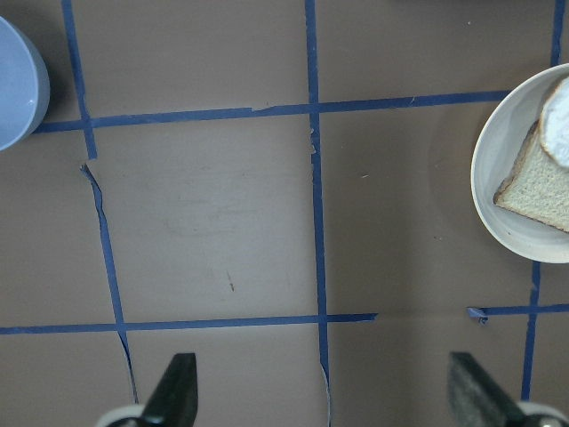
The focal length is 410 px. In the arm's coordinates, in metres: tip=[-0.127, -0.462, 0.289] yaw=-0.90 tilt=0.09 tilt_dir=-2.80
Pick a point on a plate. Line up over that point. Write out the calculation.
Plate: at (528, 237)
Spot straight below the gripper: (307, 213)
Error right in the image ≈ 0.237 m
Error up in the image ≈ -0.028 m
Image right, in the arm's axes = (cos(yaw), sin(yaw)) = (cos(-0.90), sin(-0.90)) = (0.622, -0.783)
Image up, in the arm's axes = (-sin(yaw), cos(yaw)) = (0.783, 0.622)
Move = error right * image right + error up * image up = 0.237 * (0.622, -0.783) + (-0.028) * (0.783, 0.622) = (0.125, -0.203) m
New position = tip + move = (-0.127, -0.462) + (0.125, -0.203) = (-0.002, -0.665) m
Distance to move = sqrt(0.125^2 + (-0.203)^2) = 0.238 m
Lined up before the move (within 0.02 m)? 0.238 >= 0.02, so no
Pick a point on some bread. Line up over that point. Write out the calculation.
Bread: at (534, 191)
Spot straight below the gripper: (307, 213)
Error right in the image ≈ 0.231 m
Error up in the image ≈ 0.024 m
Image right, in the arm's axes = (cos(yaw), sin(yaw)) = (cos(-0.90), sin(-0.90)) = (0.622, -0.783)
Image up, in the arm's axes = (-sin(yaw), cos(yaw)) = (0.783, 0.622)
Move = error right * image right + error up * image up = 0.231 * (0.622, -0.783) + 0.024 * (0.783, 0.622) = (0.162, -0.166) m
New position = tip + move = (-0.127, -0.462) + (0.162, -0.166) = (0.035, -0.628) m
Distance to move = sqrt(0.162^2 + (-0.166)^2) = 0.232 m
Lined up before the move (within 0.02 m)? 0.232 >= 0.02, so no
